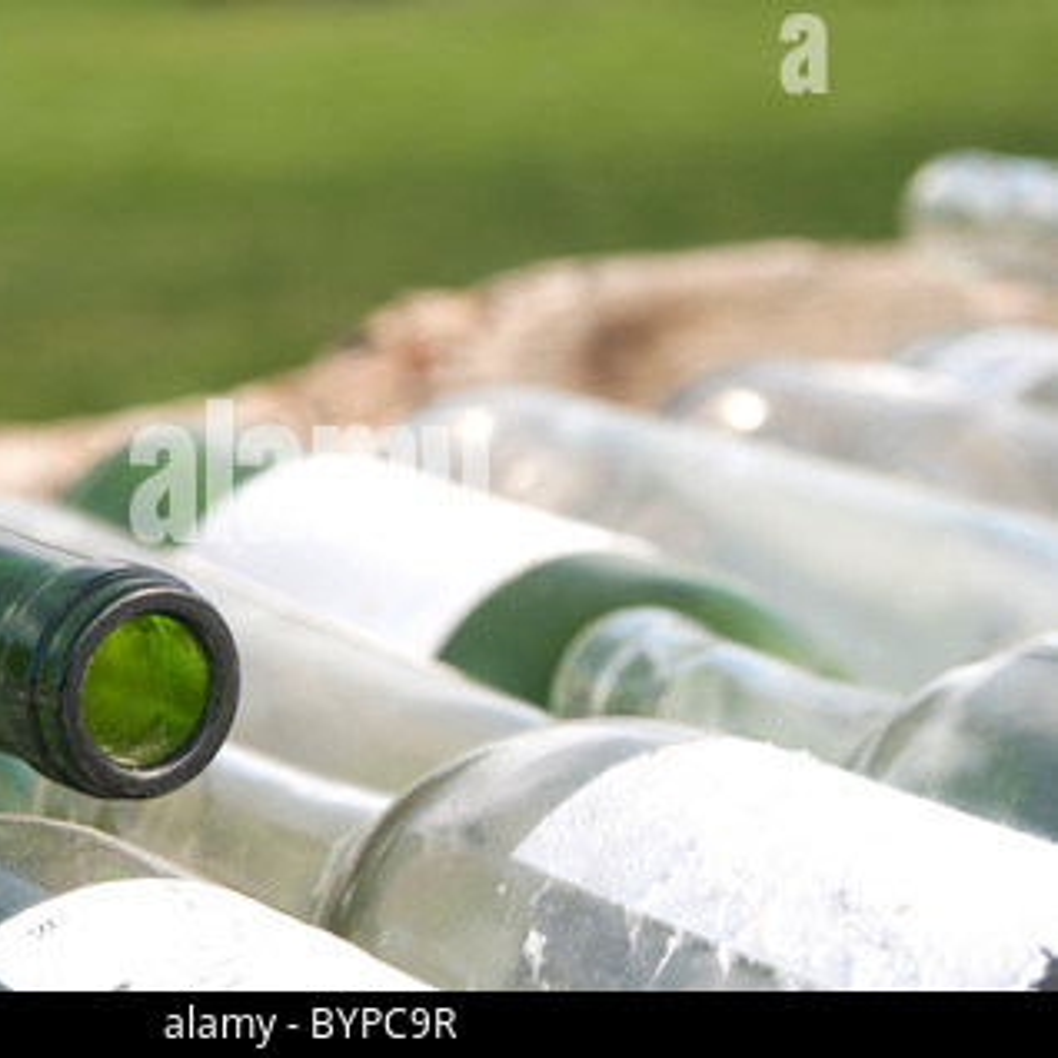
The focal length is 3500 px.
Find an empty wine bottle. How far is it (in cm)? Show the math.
Location: (460, 570)
Opposite edges: (207, 517), (820, 650)
Size in the image = sqrt((820 - 207)**2 + (650 - 517)**2) = 627 px
Real size ~ 12.6 cm
Depth = focal length * real size / size in the image = 3500 * 12.6 / 627 = 70.3 cm
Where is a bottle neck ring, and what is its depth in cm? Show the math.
Location: (124, 680)
Opposite edges: (104, 563), (144, 796)
Size in the image = sqrt((144 - 104)**2 + (796 - 563)**2) = 236 px
Real size ~ 3.2 cm
Depth = focal length * real size / size in the image = 3500 * 3.2 / 236 = 47.5 cm
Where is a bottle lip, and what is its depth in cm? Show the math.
Location: (74, 663)
Opposite edges: (91, 793), (154, 570)
Size in the image = sqrt((154 - 91)**2 + (793 - 570)**2) = 232 px
Real size ~ 3.0 cm
Depth = focal length * real size / size in the image = 3500 * 3.0 / 232 = 45.3 cm
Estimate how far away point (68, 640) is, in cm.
45.9
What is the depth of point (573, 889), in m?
0.468
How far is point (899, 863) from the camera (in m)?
0.457
